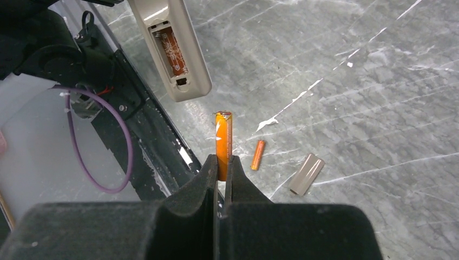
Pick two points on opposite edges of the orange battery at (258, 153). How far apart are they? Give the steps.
Physical size: about 4.4 cm
Edges: (253, 170), (262, 140)
Size in the image = sqrt((262 - 253)^2 + (170 - 140)^2) = 31 px
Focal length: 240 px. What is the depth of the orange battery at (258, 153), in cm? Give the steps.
Distance = focal length * physical size / size in the image = 240 * 4.4 / 31 = 34.1 cm
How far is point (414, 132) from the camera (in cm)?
28.5
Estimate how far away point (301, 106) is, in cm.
32.6
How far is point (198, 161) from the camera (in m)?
0.371
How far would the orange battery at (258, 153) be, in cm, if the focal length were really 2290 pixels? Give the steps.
Distance = focal length * physical size / size in the image = 2290 * 4.4 / 31 = 325.0 cm
